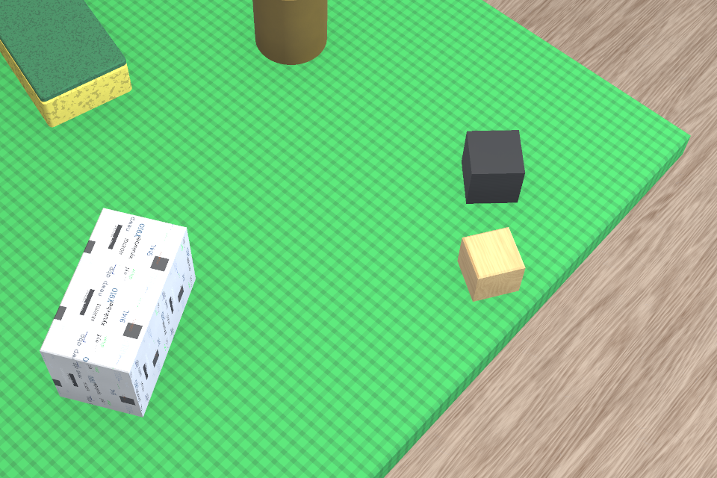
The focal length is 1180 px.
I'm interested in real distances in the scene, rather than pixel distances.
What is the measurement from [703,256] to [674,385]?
8.98 inches

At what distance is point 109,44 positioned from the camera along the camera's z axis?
37.22 inches

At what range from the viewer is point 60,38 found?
94.7cm

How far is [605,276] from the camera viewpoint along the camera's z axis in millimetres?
1775

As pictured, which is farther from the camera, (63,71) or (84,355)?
(63,71)

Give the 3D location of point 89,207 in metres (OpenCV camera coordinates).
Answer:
(-0.208, -0.024, 0.911)

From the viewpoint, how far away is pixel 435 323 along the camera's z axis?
866 mm

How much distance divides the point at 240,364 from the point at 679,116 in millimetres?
1289

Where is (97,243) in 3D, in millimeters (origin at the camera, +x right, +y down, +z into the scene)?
(-179, 3, 809)

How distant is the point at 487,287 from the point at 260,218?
184 mm

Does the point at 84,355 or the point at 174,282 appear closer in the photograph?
the point at 84,355

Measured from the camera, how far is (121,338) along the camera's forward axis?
77.1 centimetres

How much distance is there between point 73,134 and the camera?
946 mm

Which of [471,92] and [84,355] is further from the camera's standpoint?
[471,92]

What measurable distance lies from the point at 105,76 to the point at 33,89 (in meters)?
0.056

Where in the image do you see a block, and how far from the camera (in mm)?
(491, 264), 852 mm

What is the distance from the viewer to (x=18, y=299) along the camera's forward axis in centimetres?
86.6

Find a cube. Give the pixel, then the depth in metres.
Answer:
(492,166), 0.892 metres

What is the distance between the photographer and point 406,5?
40.54 inches
